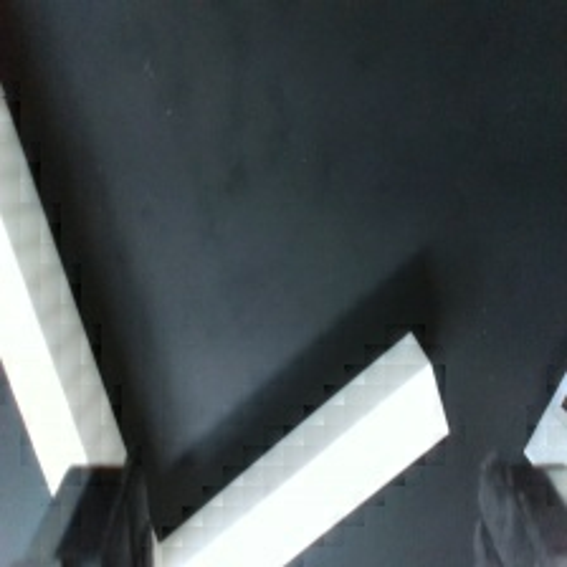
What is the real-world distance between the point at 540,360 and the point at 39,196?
0.840 ft

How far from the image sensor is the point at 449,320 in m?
0.204

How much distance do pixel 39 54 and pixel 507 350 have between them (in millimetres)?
244

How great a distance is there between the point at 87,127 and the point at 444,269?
0.179m

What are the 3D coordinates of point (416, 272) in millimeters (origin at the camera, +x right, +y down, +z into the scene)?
(65, -2, 201)

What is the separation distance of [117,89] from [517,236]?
20.0 cm

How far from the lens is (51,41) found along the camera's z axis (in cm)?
18.9

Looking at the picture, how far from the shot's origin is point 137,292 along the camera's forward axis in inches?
7.92

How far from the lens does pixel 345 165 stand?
196 mm

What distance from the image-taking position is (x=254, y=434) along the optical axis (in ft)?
0.690

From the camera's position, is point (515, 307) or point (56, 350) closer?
point (56, 350)

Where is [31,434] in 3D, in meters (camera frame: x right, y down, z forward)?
(-0.116, 0.040, 0.182)

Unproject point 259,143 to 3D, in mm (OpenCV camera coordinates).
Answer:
(-14, -37, 194)

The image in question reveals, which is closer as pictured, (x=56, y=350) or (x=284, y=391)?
(x=56, y=350)

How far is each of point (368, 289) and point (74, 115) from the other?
0.495ft

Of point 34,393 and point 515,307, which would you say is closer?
point 34,393

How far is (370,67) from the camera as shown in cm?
19.1

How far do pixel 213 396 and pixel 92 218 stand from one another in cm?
7.8

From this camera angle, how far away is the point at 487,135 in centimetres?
19.5

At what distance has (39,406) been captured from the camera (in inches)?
7.10

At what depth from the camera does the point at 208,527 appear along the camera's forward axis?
192 millimetres
